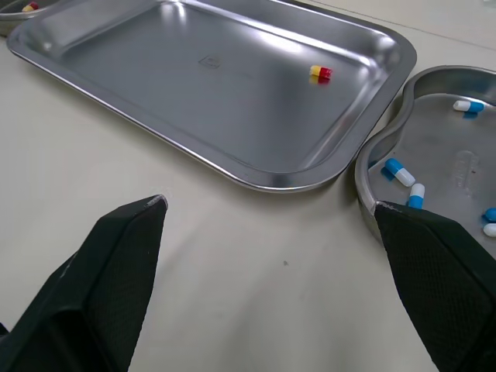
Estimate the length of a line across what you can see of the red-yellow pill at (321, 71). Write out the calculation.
Physical size ≈ 1.8 cm
Edges: (310, 69), (330, 74)
Apparent size = √((330 − 310)² + (74 − 69)²) = 21 px
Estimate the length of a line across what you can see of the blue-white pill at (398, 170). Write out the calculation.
Physical size ≈ 2.0 cm
Edges: (388, 160), (412, 184)
Apparent size = √((412 − 388)² + (184 − 160)²) = 34 px
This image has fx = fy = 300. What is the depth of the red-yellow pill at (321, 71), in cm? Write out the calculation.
Depth = focal length × physical size / apparent size = 300 × 1.8 / 21 = 25.7 cm
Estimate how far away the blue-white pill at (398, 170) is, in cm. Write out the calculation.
Depth = focal length × physical size / apparent size = 300 × 2.0 / 34 = 17.6 cm
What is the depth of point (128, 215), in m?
0.075
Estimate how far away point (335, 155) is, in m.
0.172
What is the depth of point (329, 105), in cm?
23.5
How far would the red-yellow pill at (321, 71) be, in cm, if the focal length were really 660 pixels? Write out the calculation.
Depth = focal length × physical size / apparent size = 660 × 1.8 / 21 = 56.6 cm
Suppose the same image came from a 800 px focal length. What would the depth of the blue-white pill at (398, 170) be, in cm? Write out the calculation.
Depth = focal length × physical size / apparent size = 800 × 2.0 / 34 = 47.1 cm
